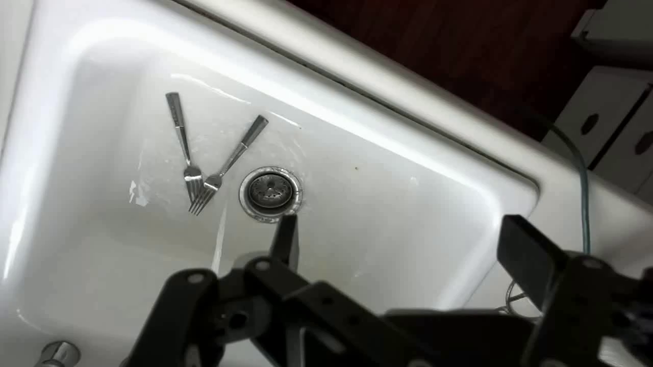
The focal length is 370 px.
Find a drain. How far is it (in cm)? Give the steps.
Pixel: (271, 189)
Edges: (241, 205), (298, 182)
Span in the image = √((298 - 241)² + (205 - 182)²) = 61 px
Physical span ≈ 11.3 cm
Distance from the camera = focal length × physical span / span in the image = 370 × 11.3 / 61 = 68.5 cm
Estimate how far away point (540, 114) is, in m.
1.583
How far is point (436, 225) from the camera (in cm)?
64.1
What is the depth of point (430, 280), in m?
0.651
